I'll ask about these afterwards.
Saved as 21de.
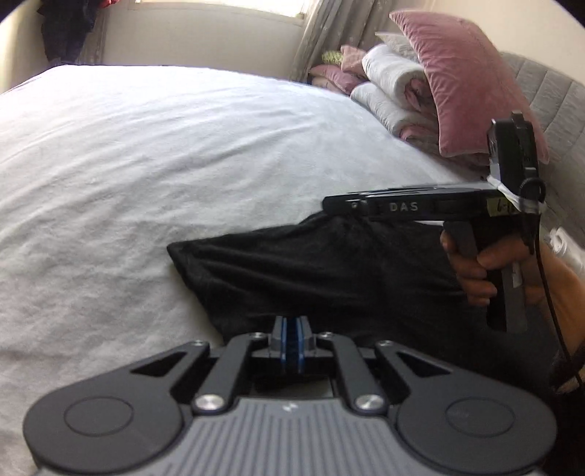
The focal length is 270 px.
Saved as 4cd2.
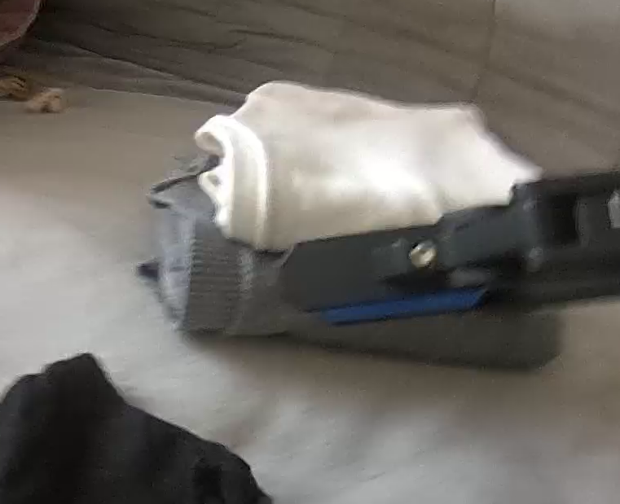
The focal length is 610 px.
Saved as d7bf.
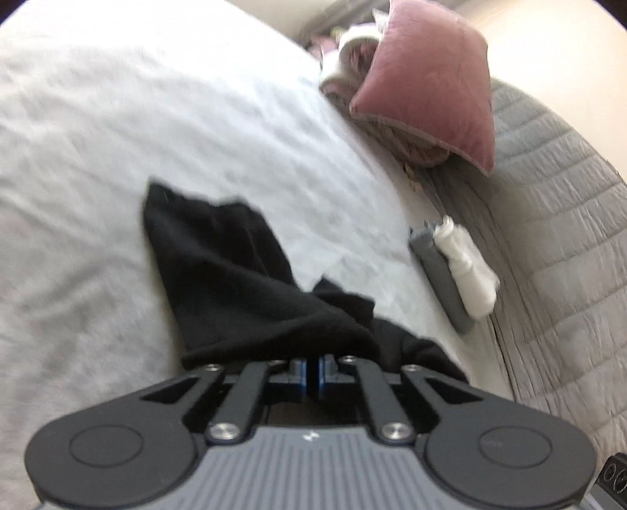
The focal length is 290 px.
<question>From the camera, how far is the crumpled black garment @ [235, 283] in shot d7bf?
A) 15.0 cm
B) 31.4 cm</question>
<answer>A) 15.0 cm</answer>
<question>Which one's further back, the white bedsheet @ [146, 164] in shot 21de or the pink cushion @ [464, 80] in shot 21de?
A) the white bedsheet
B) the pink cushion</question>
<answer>B) the pink cushion</answer>
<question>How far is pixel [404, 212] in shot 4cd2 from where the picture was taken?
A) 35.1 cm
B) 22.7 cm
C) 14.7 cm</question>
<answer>B) 22.7 cm</answer>
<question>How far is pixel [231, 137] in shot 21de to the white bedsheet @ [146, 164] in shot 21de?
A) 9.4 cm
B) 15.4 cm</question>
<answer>B) 15.4 cm</answer>
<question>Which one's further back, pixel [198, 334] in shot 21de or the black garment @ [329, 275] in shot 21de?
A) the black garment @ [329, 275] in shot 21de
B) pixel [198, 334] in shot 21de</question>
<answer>A) the black garment @ [329, 275] in shot 21de</answer>
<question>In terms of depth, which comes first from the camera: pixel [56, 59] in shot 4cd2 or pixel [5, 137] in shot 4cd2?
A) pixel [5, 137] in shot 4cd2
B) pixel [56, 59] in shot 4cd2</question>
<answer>A) pixel [5, 137] in shot 4cd2</answer>
